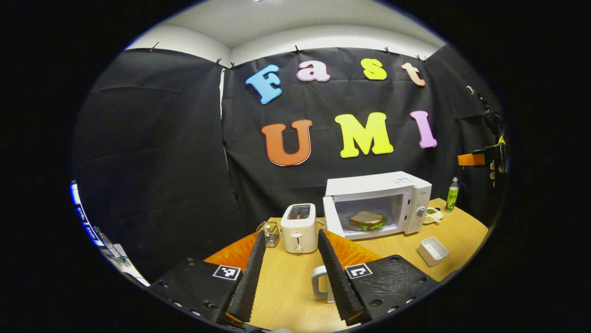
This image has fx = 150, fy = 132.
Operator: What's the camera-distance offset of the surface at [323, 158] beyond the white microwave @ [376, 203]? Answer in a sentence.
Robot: Depth difference is 230 mm.
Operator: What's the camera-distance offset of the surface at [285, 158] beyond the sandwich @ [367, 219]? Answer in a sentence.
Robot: Depth difference is 341 mm.
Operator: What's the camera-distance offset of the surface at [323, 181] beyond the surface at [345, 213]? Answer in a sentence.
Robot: Depth difference is 211 mm.
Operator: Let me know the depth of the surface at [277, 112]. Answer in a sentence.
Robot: The depth is 840 mm.
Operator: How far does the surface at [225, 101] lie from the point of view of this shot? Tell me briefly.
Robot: Around 836 mm.
